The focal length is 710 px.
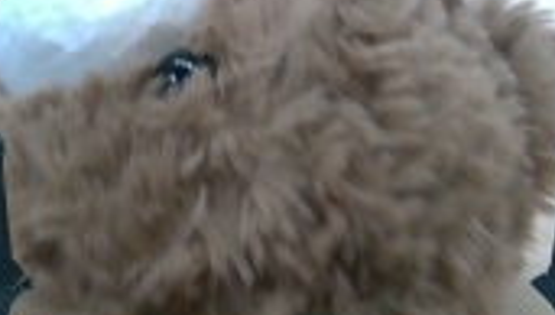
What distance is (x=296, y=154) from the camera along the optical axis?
0.439 feet

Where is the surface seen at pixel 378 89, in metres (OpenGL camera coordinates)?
(0.019, 0.014, -0.141)

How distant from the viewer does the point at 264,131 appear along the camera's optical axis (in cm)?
13.4

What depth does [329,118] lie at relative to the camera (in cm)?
13.7

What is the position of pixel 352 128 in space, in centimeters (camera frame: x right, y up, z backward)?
(1.4, 0.6, -13.7)

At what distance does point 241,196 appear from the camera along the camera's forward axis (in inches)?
5.13

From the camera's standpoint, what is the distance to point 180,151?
0.435 ft

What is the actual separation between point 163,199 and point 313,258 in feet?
0.097

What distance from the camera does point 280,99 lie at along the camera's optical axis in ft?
0.449

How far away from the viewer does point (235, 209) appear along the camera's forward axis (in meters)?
0.130

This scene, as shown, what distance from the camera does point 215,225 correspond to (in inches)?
5.08

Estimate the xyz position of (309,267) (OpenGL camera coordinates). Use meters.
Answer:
(0.006, -0.020, -0.131)

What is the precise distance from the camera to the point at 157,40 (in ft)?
0.465

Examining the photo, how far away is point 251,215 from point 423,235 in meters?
0.033
